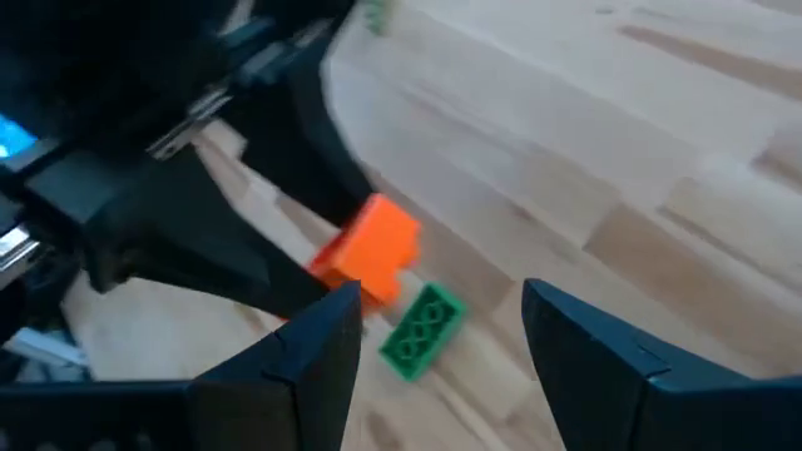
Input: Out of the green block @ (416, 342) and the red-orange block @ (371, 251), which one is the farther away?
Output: Farther: the green block
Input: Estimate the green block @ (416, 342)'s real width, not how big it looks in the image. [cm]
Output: Best guess: 3.4 centimetres.
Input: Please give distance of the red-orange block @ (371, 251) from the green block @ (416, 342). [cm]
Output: Estimated: 15.0 centimetres.
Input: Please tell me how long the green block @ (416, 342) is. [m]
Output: Roughly 0.069 metres.
